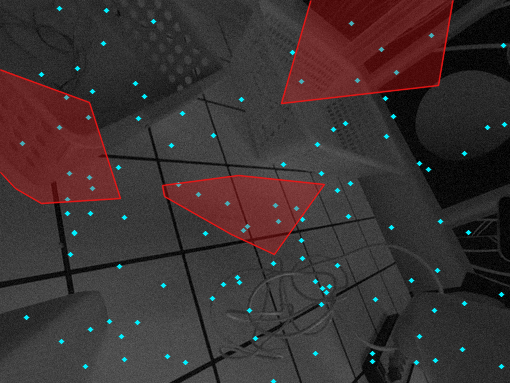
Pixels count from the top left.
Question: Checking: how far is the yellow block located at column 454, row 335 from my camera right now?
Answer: 76 mm.

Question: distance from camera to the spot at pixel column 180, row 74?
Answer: 357 mm.

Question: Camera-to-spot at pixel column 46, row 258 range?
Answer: 219 mm.

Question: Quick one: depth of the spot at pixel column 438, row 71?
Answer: 653 mm.

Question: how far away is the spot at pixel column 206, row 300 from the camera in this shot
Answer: 295 mm.

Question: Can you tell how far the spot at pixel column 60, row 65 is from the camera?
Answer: 290 mm.

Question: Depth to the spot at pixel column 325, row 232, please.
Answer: 498 mm.

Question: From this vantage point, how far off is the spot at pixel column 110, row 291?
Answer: 240 mm.

